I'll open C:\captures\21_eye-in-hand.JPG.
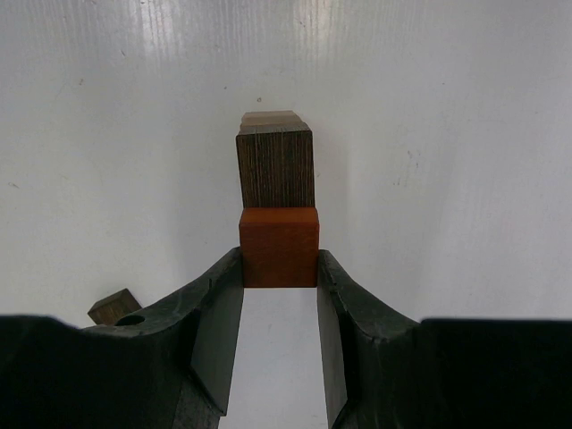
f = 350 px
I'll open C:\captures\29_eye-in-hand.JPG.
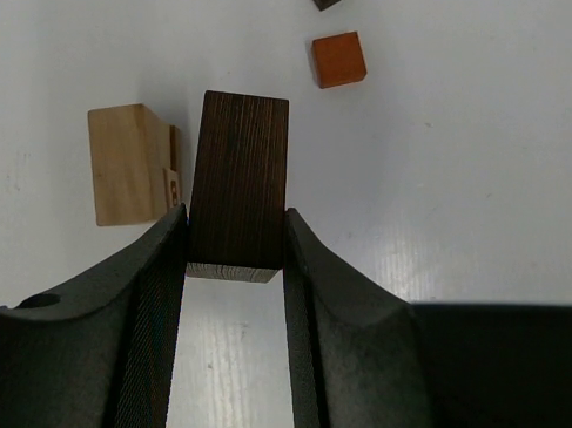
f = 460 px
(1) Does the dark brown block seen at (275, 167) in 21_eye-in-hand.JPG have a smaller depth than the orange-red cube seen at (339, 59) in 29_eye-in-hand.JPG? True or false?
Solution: true
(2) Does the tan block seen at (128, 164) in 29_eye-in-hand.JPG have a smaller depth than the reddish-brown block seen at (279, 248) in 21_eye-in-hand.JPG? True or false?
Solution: false
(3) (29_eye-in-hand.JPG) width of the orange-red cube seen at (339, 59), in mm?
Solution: 31
